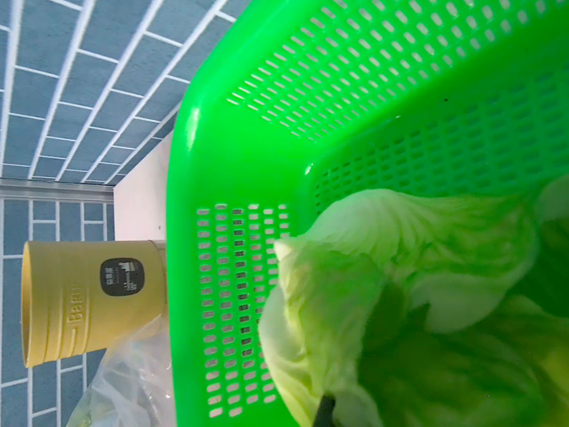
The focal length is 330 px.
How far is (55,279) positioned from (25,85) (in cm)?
22.2

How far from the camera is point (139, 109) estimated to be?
0.491 metres

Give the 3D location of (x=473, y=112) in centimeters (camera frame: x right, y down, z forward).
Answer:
(10.4, -5.2, 16.6)

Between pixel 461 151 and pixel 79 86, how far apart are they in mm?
440

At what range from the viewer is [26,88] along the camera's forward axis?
43.8 cm

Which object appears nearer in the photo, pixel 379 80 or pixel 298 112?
pixel 379 80

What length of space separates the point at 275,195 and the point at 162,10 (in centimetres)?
20.2

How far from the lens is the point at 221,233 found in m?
0.227

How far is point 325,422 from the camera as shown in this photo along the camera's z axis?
0.254 ft

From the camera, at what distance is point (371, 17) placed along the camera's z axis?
148 mm

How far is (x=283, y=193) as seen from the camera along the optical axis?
10.01 inches

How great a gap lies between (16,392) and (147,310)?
49.6 centimetres

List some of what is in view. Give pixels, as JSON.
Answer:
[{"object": "chinese cabbage", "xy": [427, 267]}]

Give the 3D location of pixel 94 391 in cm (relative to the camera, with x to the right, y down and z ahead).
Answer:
(-17.8, 16.0, 35.4)

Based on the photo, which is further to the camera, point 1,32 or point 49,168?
point 49,168

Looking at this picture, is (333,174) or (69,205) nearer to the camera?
(333,174)

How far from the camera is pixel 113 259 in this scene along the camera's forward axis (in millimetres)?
388

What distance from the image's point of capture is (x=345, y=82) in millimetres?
187
